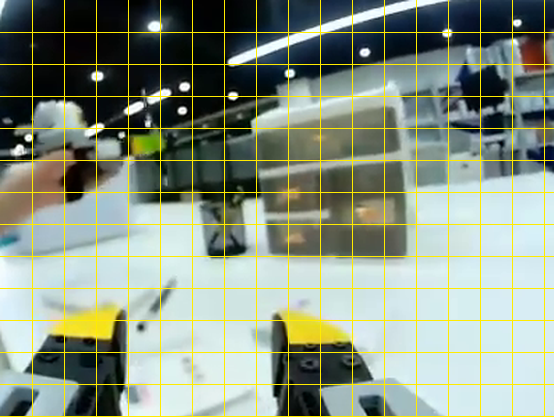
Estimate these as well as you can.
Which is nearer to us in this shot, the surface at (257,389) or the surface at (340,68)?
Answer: The nearer one is the surface at (257,389).
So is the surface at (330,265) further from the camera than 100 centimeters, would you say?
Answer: No.
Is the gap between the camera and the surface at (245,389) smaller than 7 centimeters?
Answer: No.
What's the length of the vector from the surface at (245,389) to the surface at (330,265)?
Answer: Around 26.8 centimeters, point to point.
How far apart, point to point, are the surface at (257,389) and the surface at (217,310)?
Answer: approx 15.0 centimeters
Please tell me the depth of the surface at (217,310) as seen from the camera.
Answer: About 32.0 centimeters from the camera.
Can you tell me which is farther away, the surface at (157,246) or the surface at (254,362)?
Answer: The surface at (157,246) lies farther out.
